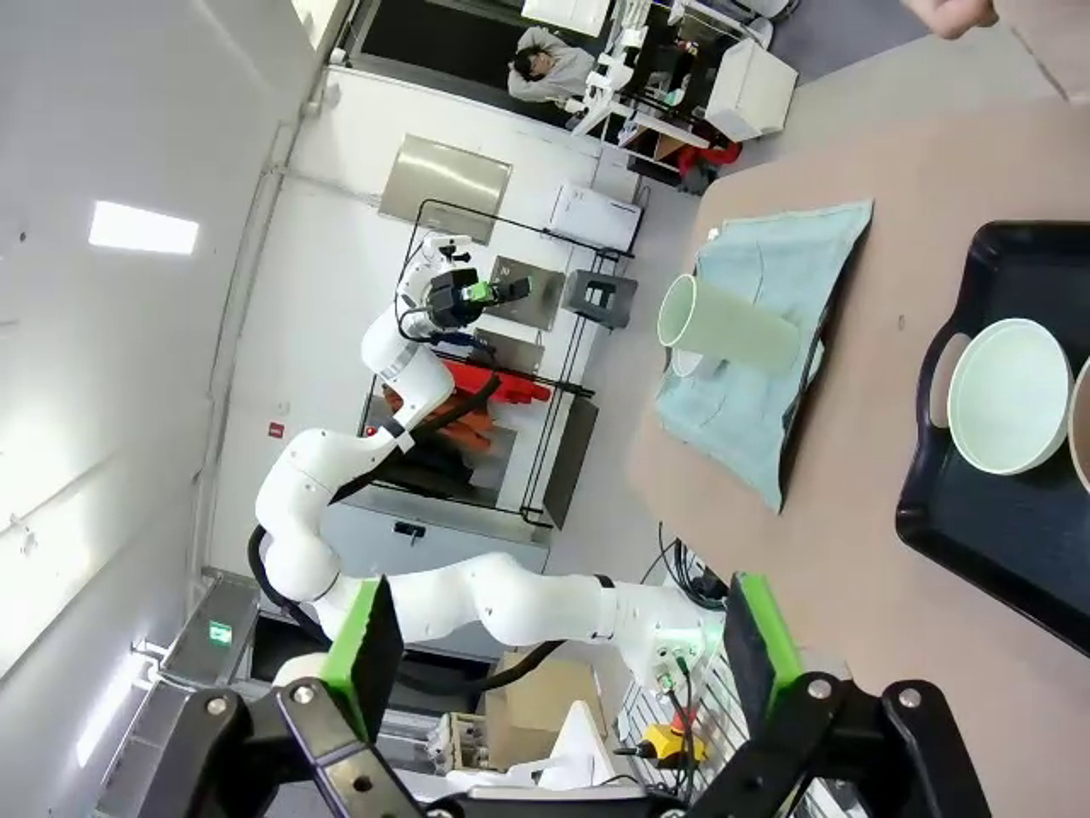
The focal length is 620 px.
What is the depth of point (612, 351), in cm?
405.8
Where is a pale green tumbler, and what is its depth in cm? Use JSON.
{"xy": [705, 319], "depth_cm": 65.5}
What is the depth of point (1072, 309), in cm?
34.5
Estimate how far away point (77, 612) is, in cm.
229.4
